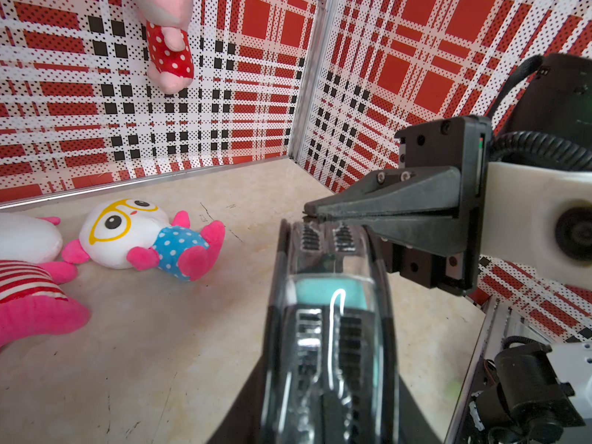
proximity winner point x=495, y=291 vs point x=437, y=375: point x=437, y=375
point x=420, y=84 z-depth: 57.5cm
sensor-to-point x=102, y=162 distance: 59.1cm
